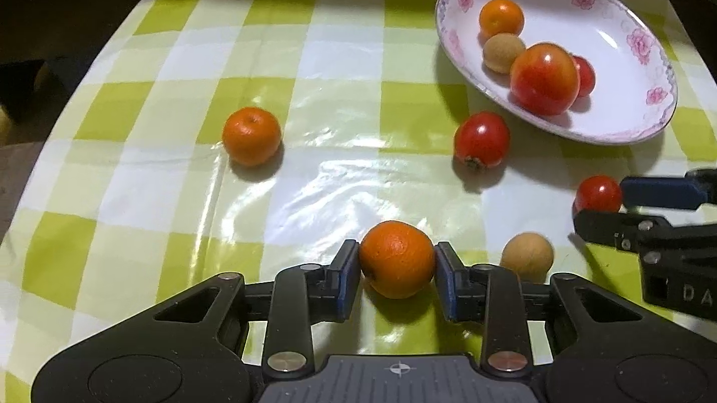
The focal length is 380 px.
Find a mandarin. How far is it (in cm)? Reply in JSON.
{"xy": [397, 259], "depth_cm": 14.0}
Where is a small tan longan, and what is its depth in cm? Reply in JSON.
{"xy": [527, 255], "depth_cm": 16.7}
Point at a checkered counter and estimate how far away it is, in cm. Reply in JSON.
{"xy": [165, 106], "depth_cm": 22.1}
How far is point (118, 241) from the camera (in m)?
0.167
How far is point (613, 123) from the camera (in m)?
0.229
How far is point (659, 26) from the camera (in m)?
0.301
